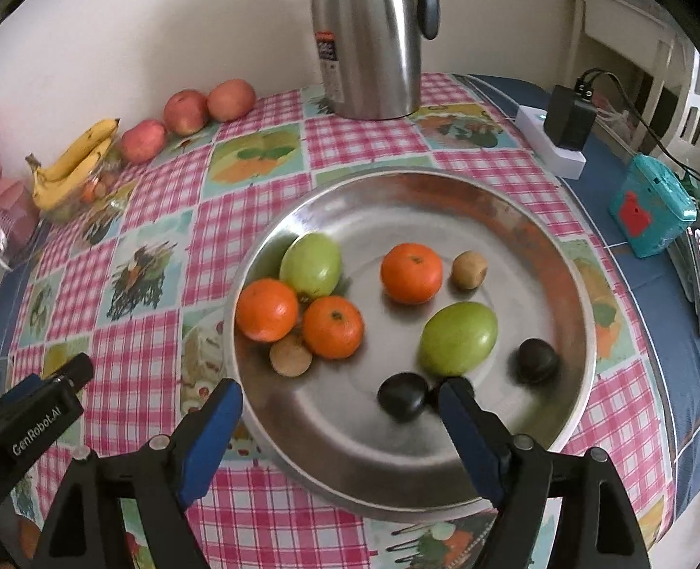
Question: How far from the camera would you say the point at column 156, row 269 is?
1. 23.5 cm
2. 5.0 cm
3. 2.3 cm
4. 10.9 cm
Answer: 1. 23.5 cm

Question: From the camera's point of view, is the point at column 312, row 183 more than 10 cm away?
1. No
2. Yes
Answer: 2. Yes

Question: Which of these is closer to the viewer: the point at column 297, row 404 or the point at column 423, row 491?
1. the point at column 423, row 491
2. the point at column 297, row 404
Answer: 1. the point at column 423, row 491

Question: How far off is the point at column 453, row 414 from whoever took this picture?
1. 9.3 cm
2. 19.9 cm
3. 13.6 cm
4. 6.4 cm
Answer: 1. 9.3 cm

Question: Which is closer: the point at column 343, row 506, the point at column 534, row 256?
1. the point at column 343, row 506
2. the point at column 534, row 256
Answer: 1. the point at column 343, row 506

